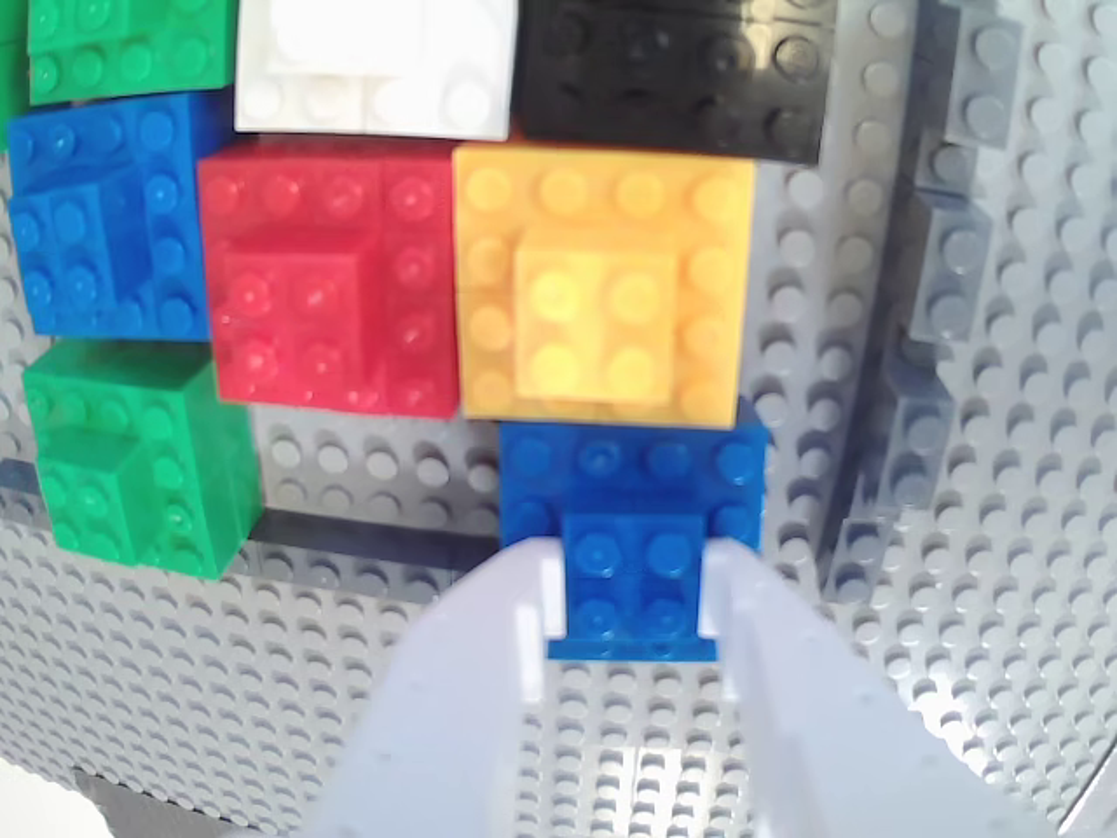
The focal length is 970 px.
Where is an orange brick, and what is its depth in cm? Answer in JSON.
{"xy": [603, 288], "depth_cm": 9.7}
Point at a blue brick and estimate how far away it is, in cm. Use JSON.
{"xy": [632, 498], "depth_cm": 11.8}
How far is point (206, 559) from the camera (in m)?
0.129
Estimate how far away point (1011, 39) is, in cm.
9.2
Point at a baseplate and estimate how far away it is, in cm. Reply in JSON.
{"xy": [978, 578], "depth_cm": 14.7}
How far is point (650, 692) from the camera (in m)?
0.163
